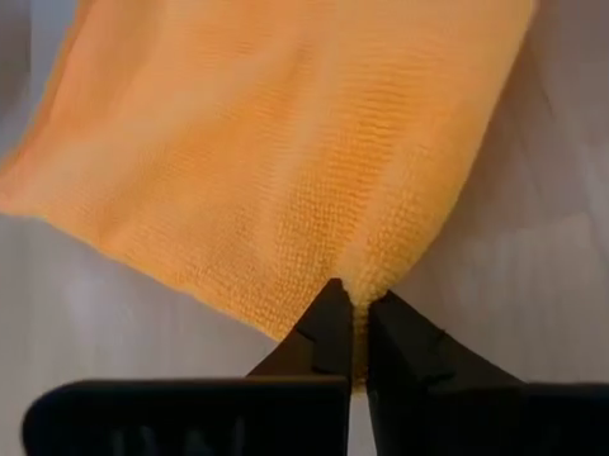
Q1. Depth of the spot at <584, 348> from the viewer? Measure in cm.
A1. 10.0 centimetres.

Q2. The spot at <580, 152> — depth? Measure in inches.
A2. About 4.3 inches from the camera.

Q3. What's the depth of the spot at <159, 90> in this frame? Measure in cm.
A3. Approximately 17.9 centimetres.

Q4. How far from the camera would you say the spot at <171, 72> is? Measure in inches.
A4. Around 7.0 inches.

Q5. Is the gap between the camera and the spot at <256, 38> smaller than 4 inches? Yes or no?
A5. no

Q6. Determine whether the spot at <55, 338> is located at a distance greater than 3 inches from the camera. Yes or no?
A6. yes

